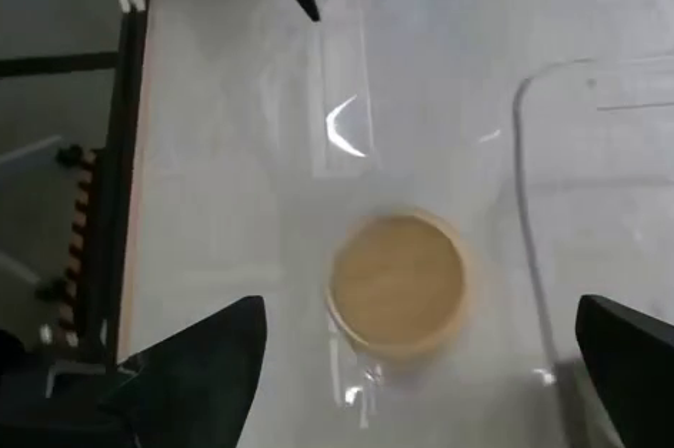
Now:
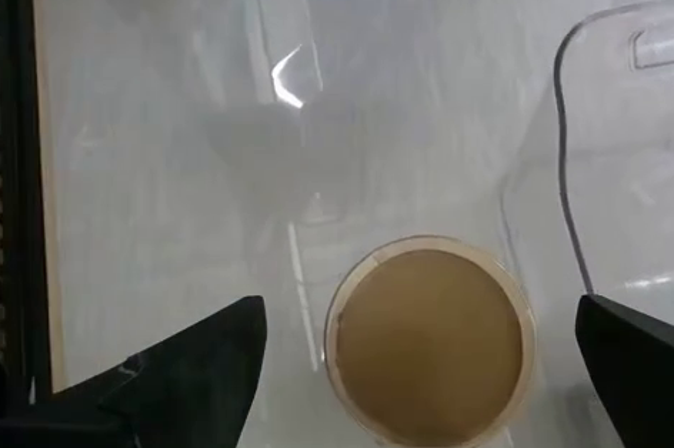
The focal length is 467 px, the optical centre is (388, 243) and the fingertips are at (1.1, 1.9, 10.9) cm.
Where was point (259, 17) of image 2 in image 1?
[320, 72]
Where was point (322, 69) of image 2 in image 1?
[372, 115]
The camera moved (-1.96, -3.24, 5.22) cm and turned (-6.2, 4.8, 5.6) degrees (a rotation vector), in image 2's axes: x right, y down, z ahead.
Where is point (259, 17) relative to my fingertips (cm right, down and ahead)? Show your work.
Same point in image 1: (320, 72)
Lens distortion: small, but the shift is too small to rely on once the turn is undone
Depth by eye ≈ 28.1 cm
Right of the camera = (x - centre x) × depth / focal length = (259 - 388) × 28.1 / 467 = -7.8 cm
Down from the camera = (y - centre y) × depth / focal length = (17 - 243) × 28.1 / 467 = -13.6 cm
From the fingertips = (right, down, depth) - fingertips = (-7.8, -13.6, 28.1) - (1.1, 1.9, 10.9) = (-8.9, -15.5, 17.2) cm
Between the fingers? no
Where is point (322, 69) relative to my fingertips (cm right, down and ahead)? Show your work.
Same point in image 1: (372, 115)
Lens distortion: small
Without the rotation = (372, 115) rotated by (6.2, -4.8, -5.6) degrees = (316, 62)
Disparity in y = 62 - 69 = -7 px, too small to triangulate
Depth by eye ≈ 27.3 cm
Right of the camera = (x - centre x) × depth / focal length = (322 - 388) × 27.3 / 467 = -3.9 cm
Down from the camera = (y - centre y) × depth / focal length = (69 - 243) × 27.3 / 467 = -10.2 cm
From the fingertips = (right, down, depth) - fingertips = (-3.9, -10.2, 27.3) - (1.1, 1.9, 10.9) = (-5.0, -12.1, 16.4) cm
Between the fingers? no
